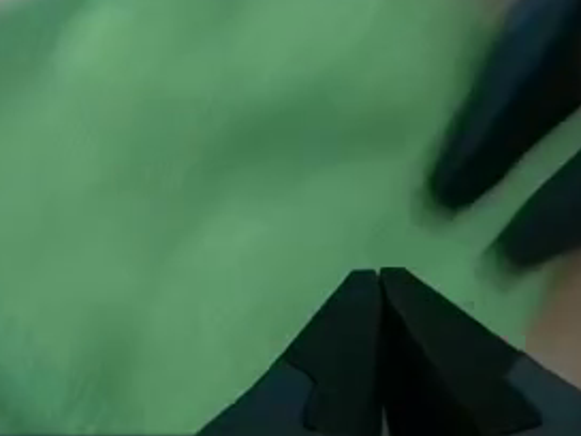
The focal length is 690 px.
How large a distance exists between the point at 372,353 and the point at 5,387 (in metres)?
0.07

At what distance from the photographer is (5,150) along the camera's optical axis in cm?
14.1

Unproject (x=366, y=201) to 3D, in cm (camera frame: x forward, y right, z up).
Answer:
(15.1, 1.7, 0.4)

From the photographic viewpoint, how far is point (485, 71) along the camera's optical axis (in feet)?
0.50

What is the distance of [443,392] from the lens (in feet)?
0.23

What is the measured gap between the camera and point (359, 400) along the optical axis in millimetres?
65

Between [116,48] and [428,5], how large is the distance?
8.4 cm

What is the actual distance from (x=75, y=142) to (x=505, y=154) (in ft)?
0.31

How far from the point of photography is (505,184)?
159 mm

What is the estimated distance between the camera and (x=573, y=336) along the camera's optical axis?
0.14 m

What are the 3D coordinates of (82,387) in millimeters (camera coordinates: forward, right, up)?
(118, -35, -28)

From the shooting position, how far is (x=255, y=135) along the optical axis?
15.5cm

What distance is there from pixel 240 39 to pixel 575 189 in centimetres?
8.5

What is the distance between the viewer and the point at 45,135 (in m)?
0.14

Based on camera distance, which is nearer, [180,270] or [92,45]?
[180,270]

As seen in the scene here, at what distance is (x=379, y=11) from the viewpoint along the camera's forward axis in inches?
7.13

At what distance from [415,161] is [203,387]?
0.07 m

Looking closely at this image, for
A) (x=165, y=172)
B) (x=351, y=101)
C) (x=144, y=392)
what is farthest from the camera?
(x=351, y=101)

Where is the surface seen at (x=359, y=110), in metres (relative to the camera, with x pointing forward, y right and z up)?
(0.163, 0.017, 0.026)

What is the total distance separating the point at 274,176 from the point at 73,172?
41 mm

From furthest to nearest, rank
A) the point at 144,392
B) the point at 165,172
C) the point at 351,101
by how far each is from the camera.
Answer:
the point at 351,101
the point at 165,172
the point at 144,392

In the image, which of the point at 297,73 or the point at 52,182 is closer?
the point at 52,182

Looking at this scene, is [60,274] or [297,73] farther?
[297,73]
